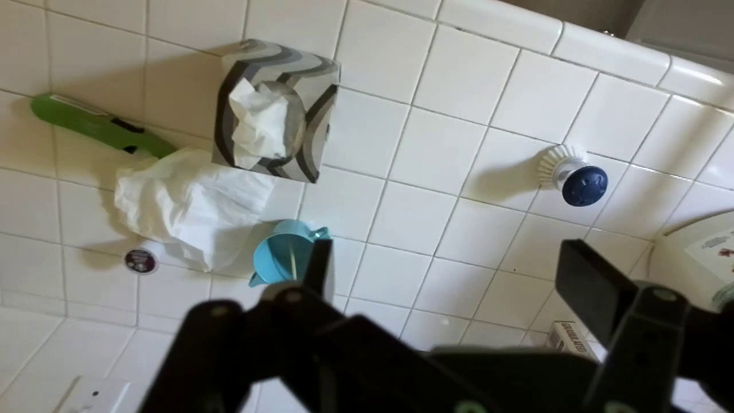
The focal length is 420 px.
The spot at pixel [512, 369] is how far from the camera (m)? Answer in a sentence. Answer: The spot at pixel [512, 369] lies at roughly 0.090 metres from the camera.
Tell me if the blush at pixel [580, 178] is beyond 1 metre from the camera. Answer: no
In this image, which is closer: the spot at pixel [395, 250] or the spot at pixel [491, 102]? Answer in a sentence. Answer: Weighing the spot at pixel [395, 250] against the spot at pixel [491, 102] for camera distance, the nearer is the spot at pixel [491, 102].
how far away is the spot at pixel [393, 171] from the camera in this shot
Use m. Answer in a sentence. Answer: The spot at pixel [393, 171] appears at a camera distance of 0.601 metres.
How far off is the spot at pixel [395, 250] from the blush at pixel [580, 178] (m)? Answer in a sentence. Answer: The estimated distance from the spot at pixel [395, 250] to the blush at pixel [580, 178] is 0.281 metres.
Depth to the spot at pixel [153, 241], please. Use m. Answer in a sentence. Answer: The spot at pixel [153, 241] appears at a camera distance of 0.616 metres.
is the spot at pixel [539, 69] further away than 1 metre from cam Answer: no
